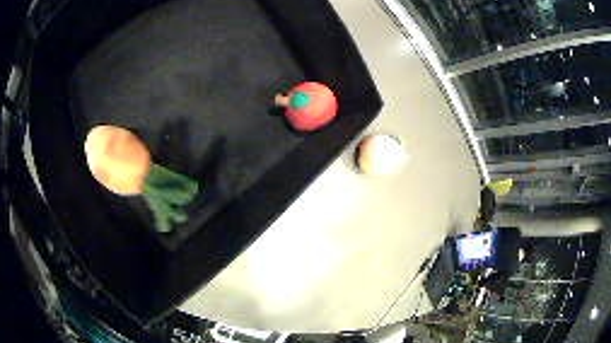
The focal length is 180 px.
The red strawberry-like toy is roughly 74 mm across.
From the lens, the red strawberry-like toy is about 260 mm away.
